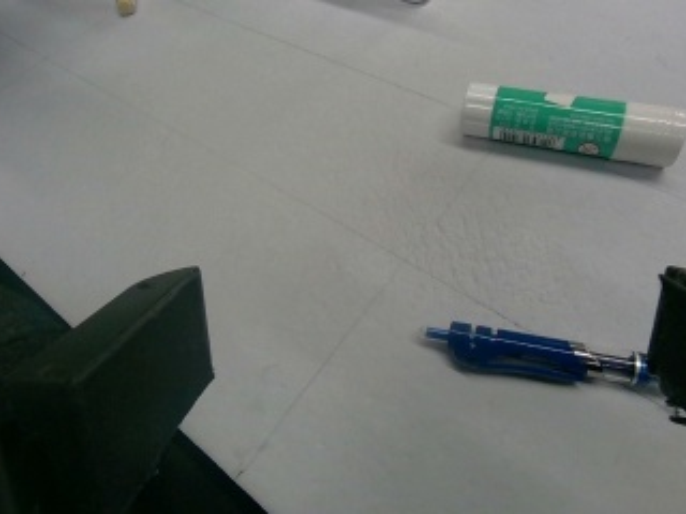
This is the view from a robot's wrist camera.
How long would a straight line from pixel (412, 397) to pixel (592, 180) be? -> A string stretched from pixel (412, 397) to pixel (592, 180) would measure 0.132m.
i need the depth for pixel (391, 292) -> The estimated depth of pixel (391, 292) from the camera is 0.202m.
What distance separates pixel (412, 397) from the camera? -> The estimated depth of pixel (412, 397) from the camera is 0.178m.
Report the depth value at pixel (37, 204). -> Judging by eye, pixel (37, 204) is 0.271m from the camera.
